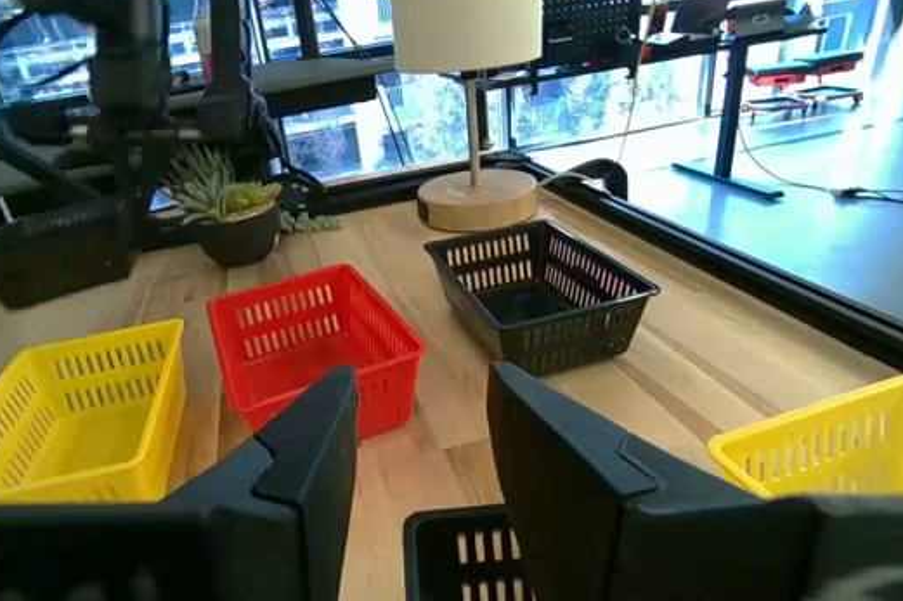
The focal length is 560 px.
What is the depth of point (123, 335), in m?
0.39
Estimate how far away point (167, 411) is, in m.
0.33
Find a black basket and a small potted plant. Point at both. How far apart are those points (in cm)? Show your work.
Black basket: at (546, 298), depth ≈ 47.1 cm
Small potted plant: at (231, 208), depth ≈ 60.6 cm
Gap in the image plane ≈ 31.3 cm
Depth gap = 60.6 - 47.1 = 13.5 cm
Distance = sqrt(gap in the image plane^2 + depth gap^2) = sqrt(31.3^2 + 13.5^2) = 34.1 cm
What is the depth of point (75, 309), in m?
0.58
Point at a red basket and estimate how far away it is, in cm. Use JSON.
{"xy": [312, 323], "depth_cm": 44.8}
